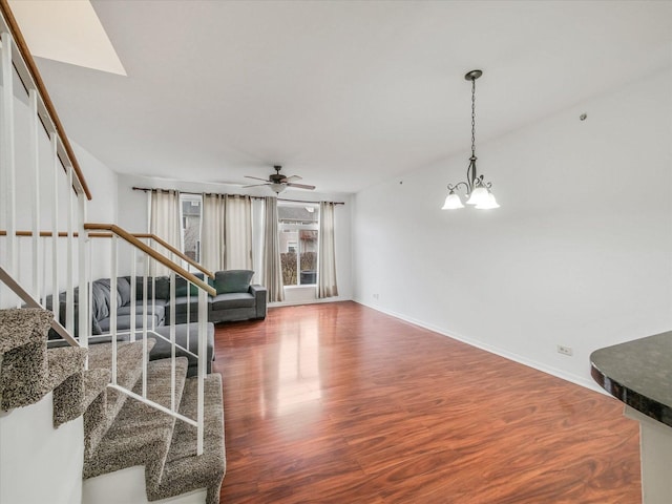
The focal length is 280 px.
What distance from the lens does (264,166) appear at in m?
4.59

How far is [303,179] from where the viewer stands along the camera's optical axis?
544cm

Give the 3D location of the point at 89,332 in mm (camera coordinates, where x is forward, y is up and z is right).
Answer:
(2461, -710, -2178)

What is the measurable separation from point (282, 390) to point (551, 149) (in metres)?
3.70

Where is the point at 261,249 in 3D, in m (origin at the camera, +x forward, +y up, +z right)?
(6.22, 0.06, -1.66)

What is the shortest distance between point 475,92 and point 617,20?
0.91m

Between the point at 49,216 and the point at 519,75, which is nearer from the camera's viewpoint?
the point at 519,75

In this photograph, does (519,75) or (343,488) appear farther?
(519,75)

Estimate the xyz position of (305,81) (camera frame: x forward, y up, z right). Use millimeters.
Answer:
(2277, 1397, -254)

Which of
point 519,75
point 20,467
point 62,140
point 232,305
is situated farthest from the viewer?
point 232,305

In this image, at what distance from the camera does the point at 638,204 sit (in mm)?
2369

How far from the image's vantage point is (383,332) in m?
4.51

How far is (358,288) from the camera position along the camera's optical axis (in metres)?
6.90

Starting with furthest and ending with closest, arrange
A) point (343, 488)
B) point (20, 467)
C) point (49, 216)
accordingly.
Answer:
point (49, 216) > point (343, 488) > point (20, 467)

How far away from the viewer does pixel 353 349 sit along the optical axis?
377 centimetres

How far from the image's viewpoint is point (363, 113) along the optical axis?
2.85 metres

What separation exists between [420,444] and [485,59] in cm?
278

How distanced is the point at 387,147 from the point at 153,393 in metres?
3.65

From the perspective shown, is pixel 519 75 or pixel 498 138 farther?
pixel 498 138

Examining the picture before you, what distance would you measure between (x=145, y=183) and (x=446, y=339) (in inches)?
240

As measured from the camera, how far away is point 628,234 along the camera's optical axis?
95.6 inches

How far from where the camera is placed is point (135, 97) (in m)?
2.50

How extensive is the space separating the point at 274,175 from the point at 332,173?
1.27 m
